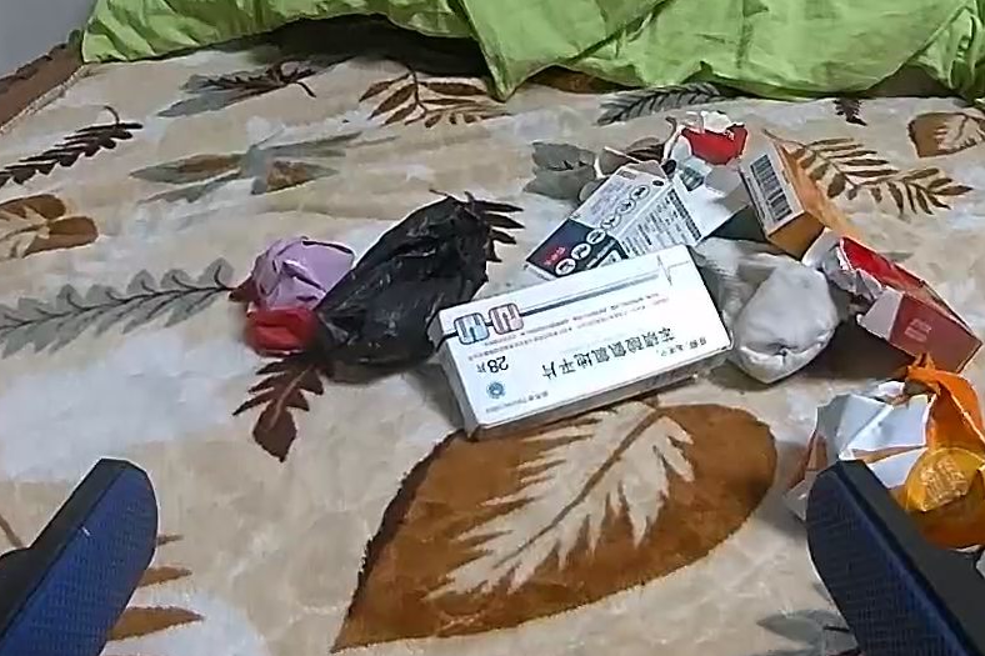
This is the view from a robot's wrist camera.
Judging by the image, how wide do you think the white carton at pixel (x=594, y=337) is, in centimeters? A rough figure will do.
5 cm
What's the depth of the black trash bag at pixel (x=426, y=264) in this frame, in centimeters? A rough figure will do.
33 cm
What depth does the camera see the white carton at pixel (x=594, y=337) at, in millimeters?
294 mm
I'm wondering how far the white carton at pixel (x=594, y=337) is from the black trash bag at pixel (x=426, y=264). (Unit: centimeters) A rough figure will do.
8 cm
